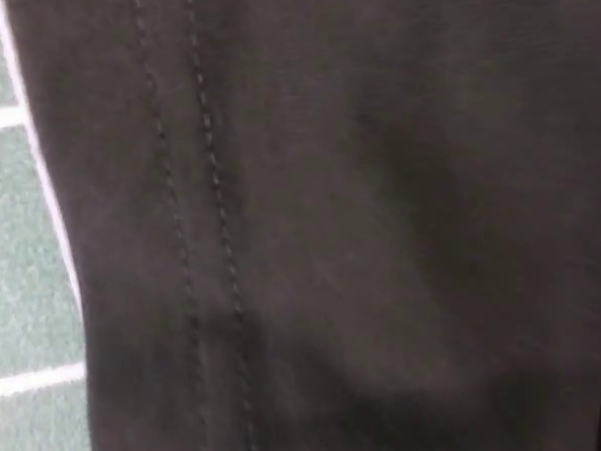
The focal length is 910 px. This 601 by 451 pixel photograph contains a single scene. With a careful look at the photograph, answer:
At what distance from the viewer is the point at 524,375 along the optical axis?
13.2 cm

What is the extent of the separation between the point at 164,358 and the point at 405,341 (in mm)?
35

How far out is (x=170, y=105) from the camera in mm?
126

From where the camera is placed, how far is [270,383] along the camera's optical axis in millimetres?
134

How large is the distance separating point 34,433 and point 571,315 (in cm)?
8.2

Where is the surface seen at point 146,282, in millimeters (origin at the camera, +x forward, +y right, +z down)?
(132, -22, 8)

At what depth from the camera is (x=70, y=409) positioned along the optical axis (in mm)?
141

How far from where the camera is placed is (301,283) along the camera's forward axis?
0.131 metres

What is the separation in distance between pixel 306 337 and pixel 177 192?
0.092 feet

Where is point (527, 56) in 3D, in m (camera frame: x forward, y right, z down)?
(0.125, 0.031, -0.023)

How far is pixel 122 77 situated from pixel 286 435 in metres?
0.057

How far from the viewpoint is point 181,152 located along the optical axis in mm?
127

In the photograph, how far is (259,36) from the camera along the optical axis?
125 mm

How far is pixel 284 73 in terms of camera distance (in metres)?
0.127

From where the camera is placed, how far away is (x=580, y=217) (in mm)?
128

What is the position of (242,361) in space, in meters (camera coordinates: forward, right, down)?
(0.133, -0.008, 0.020)
